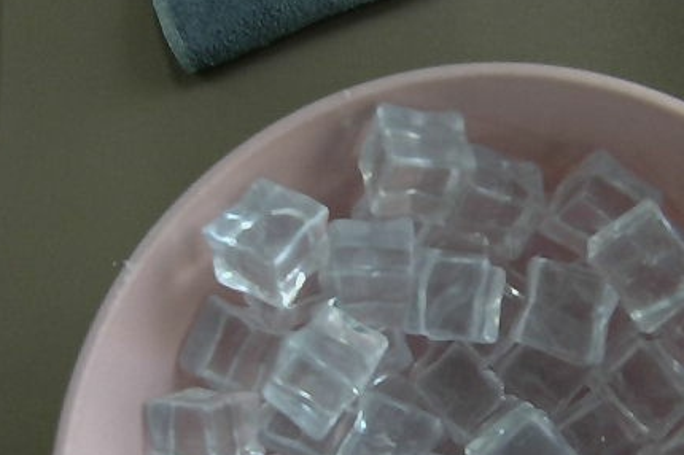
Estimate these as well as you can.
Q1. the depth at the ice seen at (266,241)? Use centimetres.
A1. Approximately 19.1 centimetres.

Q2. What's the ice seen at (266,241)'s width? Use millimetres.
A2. Approximately 30 millimetres.

